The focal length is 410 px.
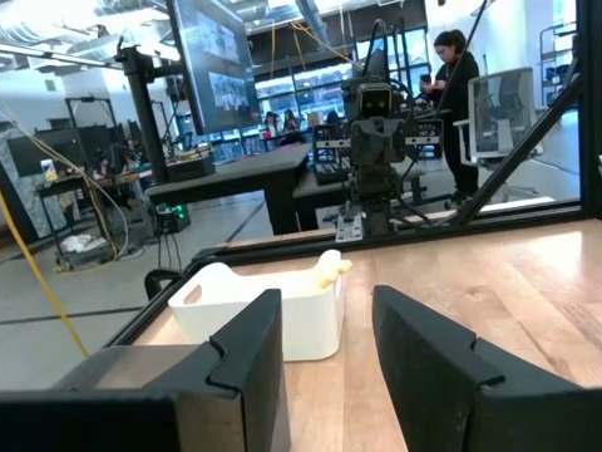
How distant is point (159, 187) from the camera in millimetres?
1181

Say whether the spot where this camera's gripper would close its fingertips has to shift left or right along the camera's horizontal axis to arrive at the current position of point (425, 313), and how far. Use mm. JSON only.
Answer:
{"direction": "right", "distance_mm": 21}

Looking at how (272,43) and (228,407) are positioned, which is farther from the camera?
(272,43)

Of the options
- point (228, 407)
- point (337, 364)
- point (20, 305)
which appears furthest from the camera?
point (20, 305)

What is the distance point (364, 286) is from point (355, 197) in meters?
0.217

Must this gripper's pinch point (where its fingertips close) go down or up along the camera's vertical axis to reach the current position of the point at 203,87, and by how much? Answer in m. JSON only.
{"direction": "up", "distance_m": 0.375}

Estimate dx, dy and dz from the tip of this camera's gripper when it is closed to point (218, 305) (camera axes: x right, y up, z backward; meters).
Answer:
(-0.094, -0.065, -0.320)

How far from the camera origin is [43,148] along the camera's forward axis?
4.352 meters

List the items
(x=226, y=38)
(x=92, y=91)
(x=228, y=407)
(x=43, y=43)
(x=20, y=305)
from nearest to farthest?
(x=228, y=407) → (x=226, y=38) → (x=20, y=305) → (x=43, y=43) → (x=92, y=91)

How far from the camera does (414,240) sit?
0.735 m

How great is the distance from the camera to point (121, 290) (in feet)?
10.881

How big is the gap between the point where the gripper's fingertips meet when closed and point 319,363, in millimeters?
346

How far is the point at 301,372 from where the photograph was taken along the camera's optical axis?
0.423 metres

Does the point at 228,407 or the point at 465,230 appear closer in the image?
the point at 228,407

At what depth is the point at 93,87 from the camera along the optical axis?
17.376 feet

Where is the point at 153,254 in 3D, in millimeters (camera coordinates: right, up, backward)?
(-1562, -299, -4236)

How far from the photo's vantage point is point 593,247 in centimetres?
58.0

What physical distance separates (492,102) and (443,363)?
375.8cm

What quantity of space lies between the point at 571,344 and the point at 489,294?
0.125 meters

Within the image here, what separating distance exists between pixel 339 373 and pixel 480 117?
3.469 m

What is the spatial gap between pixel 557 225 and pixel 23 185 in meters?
5.576

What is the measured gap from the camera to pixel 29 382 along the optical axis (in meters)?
2.126

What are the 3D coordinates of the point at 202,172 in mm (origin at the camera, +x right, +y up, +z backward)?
(-291, 157, -1189)

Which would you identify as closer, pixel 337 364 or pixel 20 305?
pixel 337 364

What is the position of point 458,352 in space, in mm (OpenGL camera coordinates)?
(27, -21, -69)

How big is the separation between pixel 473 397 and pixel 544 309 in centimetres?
46.9

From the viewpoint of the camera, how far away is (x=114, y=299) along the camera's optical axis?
10.305 feet
